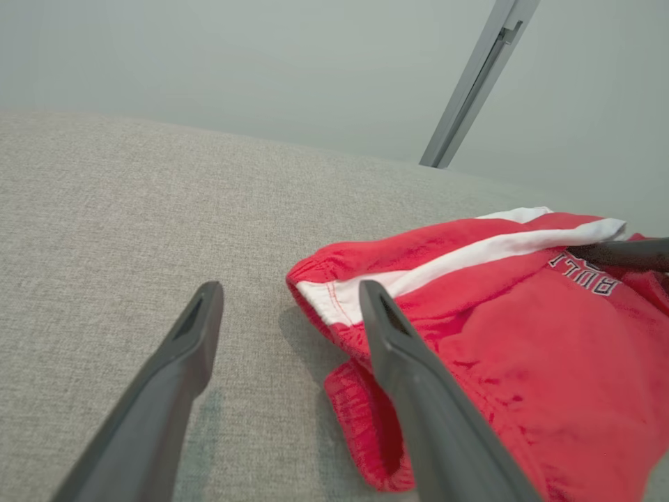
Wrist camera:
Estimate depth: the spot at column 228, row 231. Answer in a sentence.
The estimated depth of the spot at column 228, row 231 from the camera is 21.5 cm.
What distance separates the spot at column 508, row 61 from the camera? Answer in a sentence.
From the viewpoint of this photo, the spot at column 508, row 61 is 57.7 cm away.
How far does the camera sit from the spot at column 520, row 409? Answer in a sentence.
From the viewpoint of this photo, the spot at column 520, row 409 is 13.5 cm away.
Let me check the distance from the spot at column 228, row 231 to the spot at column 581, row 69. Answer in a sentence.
From the spot at column 228, row 231 to the spot at column 581, row 69 it is 68.0 cm.
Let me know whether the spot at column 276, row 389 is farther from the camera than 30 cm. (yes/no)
No
